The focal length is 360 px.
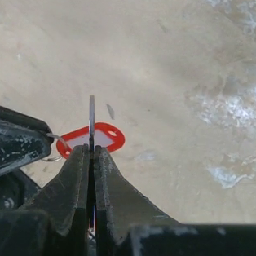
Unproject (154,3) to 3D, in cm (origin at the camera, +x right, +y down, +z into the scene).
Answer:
(1.9, -9.2, 26.2)

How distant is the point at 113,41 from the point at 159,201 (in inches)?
5.53

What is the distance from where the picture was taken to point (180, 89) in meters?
0.265

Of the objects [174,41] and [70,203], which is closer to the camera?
[70,203]

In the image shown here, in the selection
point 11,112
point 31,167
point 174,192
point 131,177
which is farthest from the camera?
point 31,167

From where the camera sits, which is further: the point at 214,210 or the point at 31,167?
the point at 31,167

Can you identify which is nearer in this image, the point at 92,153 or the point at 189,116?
the point at 92,153

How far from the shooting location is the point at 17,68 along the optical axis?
40.0cm

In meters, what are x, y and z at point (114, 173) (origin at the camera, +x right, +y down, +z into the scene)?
(-0.004, 0.014, 0.110)

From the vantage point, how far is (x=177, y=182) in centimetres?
28.7

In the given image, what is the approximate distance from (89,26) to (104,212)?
25.6cm

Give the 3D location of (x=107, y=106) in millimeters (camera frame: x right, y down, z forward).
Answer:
(-19, -20, 318)

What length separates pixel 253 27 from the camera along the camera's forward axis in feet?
0.725

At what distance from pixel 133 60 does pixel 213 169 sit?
0.343 feet

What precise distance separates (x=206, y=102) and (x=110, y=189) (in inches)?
6.79

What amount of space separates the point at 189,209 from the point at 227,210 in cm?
3.2

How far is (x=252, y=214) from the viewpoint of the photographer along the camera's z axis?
25.1 centimetres

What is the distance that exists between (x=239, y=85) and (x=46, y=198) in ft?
0.590

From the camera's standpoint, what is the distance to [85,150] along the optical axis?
134 millimetres

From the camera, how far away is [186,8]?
246 mm

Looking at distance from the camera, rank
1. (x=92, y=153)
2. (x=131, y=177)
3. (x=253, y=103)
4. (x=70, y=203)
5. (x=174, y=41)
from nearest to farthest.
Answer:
(x=70, y=203) < (x=92, y=153) < (x=253, y=103) < (x=174, y=41) < (x=131, y=177)

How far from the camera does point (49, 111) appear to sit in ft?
1.235

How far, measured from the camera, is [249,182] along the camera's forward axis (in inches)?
9.73
